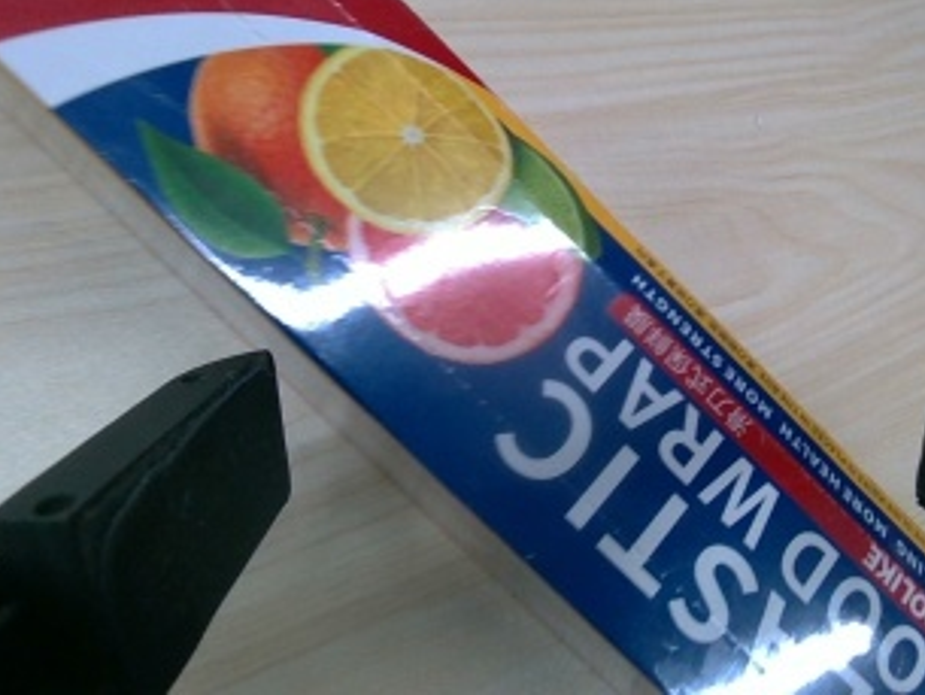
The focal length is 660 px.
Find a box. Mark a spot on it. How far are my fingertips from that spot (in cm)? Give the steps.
Where the fingertips would meet: at (593, 374), depth ~ 11.4 cm
Box: at (350, 183), depth ~ 9.3 cm
Forward = object depth - fingertip depth = 9.3 - 11.4 = -2.1 cm
Right of the fingertips ~ -3.6 cm
Down from the fingertips ~ -2.8 cm
Total distance = sqrt(forward**2 + right**2 + down**2) = sqrt((-2.1)**2 + (-3.6)**2 + (-2.8)**2) = 5.0 cm
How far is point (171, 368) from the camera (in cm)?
12.8
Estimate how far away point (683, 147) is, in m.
0.183
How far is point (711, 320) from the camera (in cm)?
10.8
